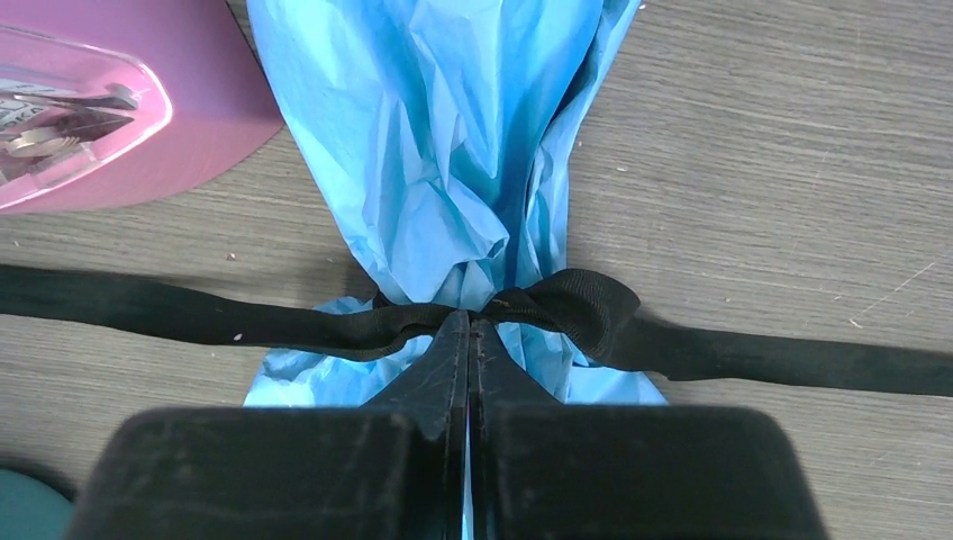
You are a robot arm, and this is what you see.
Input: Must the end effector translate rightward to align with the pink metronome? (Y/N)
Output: N
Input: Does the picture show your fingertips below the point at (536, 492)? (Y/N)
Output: N.
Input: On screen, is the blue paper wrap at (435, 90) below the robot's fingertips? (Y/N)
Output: N.
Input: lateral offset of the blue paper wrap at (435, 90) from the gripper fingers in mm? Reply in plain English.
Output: About 8mm left.
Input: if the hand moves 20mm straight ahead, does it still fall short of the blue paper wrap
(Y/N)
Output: Y
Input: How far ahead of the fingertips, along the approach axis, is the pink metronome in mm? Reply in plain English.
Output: Approx. 44mm.
